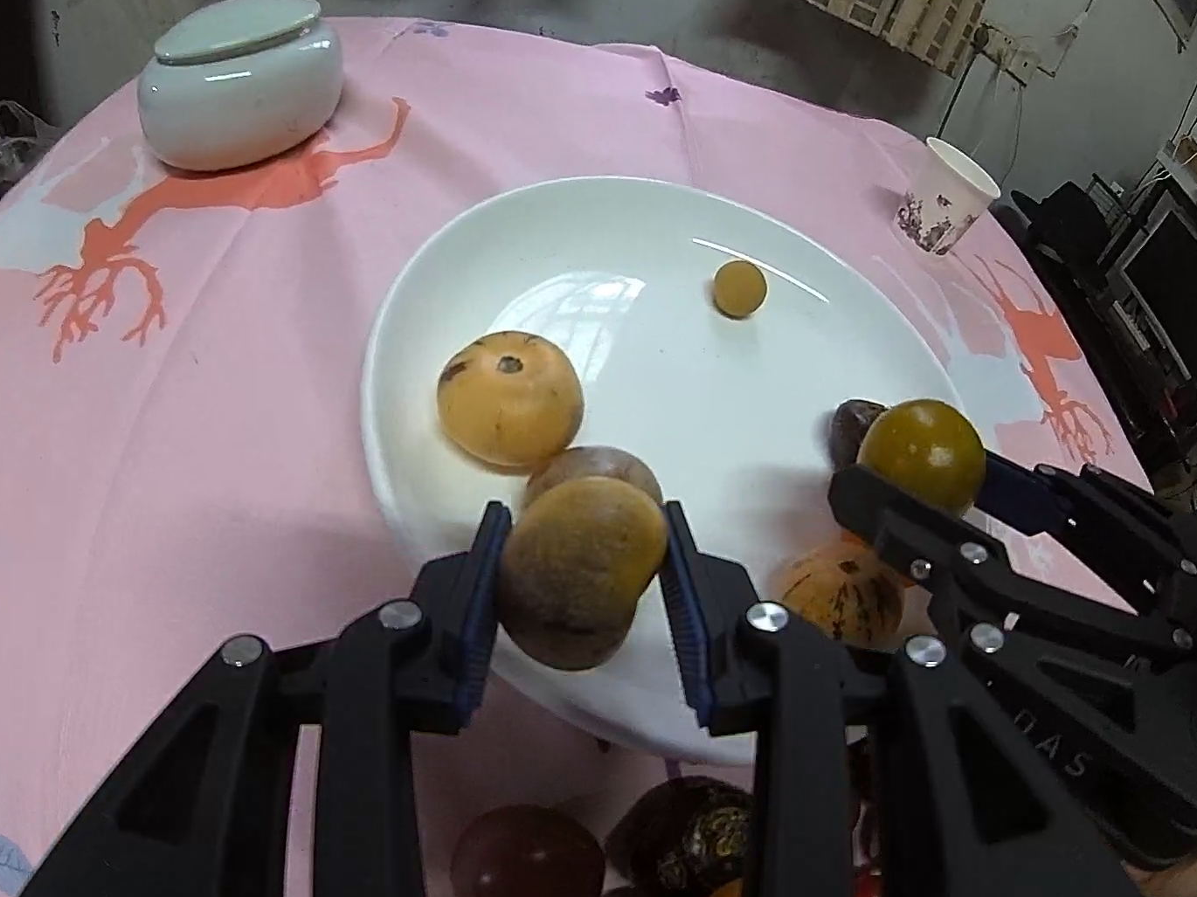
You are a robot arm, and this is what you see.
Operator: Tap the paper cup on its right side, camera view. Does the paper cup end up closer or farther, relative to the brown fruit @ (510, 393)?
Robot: closer
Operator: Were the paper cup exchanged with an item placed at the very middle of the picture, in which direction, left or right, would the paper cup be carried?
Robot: left
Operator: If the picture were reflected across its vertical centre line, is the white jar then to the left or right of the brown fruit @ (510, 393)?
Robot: right
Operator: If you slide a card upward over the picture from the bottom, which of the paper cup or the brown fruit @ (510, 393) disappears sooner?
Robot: the brown fruit
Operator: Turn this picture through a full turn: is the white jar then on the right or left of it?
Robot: left
